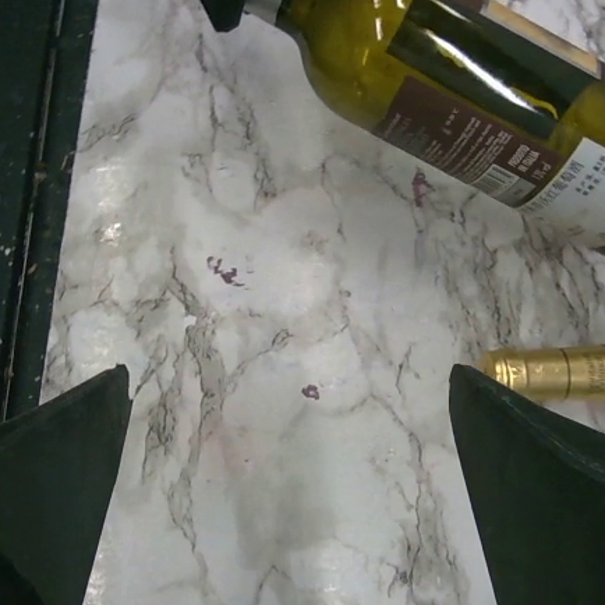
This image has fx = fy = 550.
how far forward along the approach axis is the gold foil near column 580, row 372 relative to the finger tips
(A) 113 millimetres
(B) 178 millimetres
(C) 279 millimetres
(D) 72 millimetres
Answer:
(D)
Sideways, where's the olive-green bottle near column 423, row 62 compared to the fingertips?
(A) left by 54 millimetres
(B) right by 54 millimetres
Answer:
(B)
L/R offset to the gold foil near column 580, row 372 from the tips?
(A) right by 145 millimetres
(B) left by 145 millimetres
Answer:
(A)
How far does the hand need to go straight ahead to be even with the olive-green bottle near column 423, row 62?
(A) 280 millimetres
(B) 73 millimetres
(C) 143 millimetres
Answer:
(C)
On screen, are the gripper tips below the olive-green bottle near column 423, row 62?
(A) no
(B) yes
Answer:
(B)
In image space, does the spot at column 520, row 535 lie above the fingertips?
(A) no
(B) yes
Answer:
(A)
